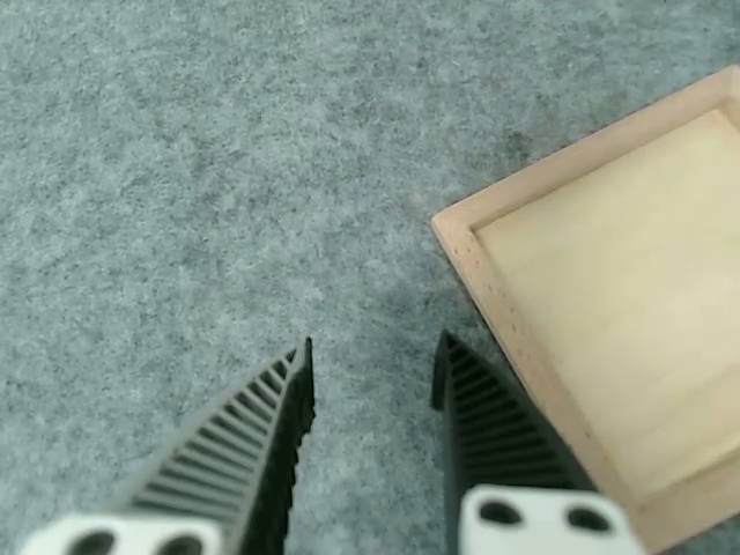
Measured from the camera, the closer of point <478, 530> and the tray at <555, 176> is point <478, 530>.
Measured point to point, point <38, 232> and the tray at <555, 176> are 19.7 centimeters apart.
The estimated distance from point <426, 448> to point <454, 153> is 10.6 centimeters.
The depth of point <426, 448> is 16.8 centimeters.
